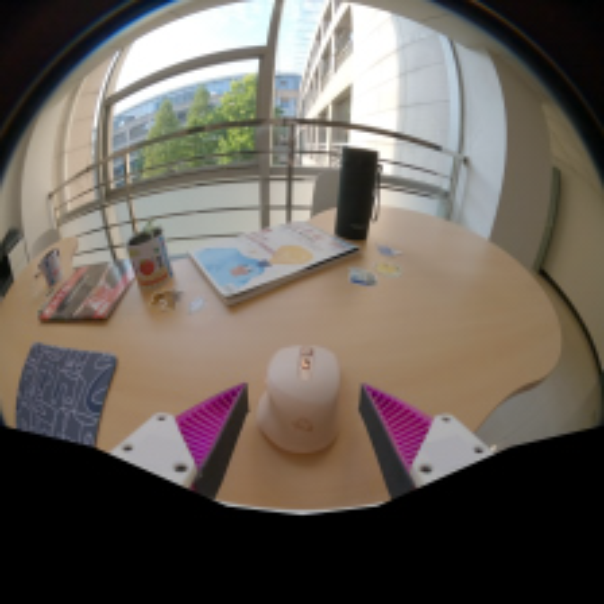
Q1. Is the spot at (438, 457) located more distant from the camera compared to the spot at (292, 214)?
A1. no

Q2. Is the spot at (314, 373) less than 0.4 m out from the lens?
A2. yes

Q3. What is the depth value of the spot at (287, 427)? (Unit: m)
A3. Roughly 0.169 m.

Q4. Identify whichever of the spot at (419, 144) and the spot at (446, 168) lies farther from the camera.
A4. The spot at (446, 168) is the more distant one.

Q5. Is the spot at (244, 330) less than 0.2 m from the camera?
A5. no

